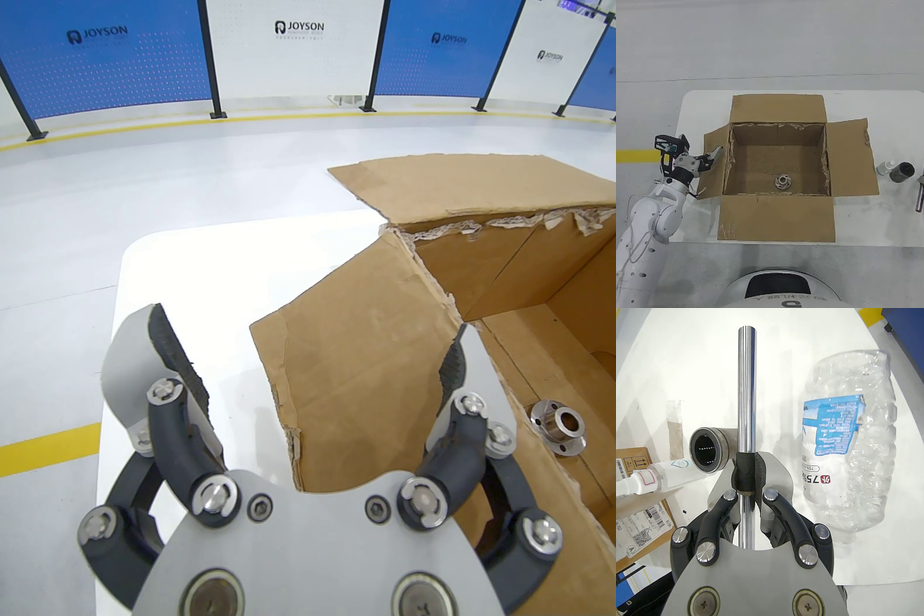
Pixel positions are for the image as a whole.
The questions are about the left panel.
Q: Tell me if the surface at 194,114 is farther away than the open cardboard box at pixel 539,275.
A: Yes.
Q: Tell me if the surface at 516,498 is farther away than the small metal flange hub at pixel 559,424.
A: No.
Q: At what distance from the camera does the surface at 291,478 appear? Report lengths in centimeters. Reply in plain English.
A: The z-distance from the camera to the surface at 291,478 is 22.2 cm.
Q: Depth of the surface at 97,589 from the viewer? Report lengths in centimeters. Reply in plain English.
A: The z-distance from the camera to the surface at 97,589 is 17.7 cm.
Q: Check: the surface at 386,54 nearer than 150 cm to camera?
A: No.
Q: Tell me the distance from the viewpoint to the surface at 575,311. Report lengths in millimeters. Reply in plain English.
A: The distance from the camera to the surface at 575,311 is 327 mm.
